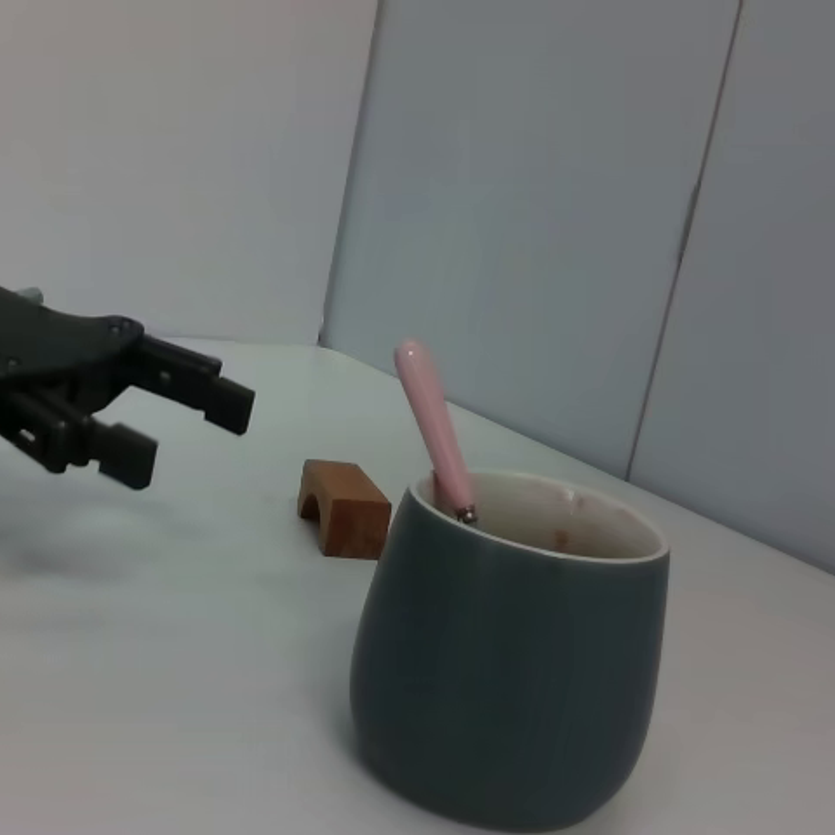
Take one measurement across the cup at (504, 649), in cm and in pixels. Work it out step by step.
Real size ≈ 8.5 cm
Edge pixels: (361, 621), (654, 680)
Size in the image = √((654 − 361)² + (680 − 621)²) = 299 px
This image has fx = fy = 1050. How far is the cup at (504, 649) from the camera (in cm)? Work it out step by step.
Depth = focal length × real size / size in the image = 1050 × 8.5 / 299 = 29.8 cm
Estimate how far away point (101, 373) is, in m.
0.424
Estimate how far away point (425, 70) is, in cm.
90.5
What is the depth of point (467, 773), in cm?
29.6
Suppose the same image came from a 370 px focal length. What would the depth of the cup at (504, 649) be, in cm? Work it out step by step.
Depth = focal length × real size / size in the image = 370 × 8.5 / 299 = 10.5 cm
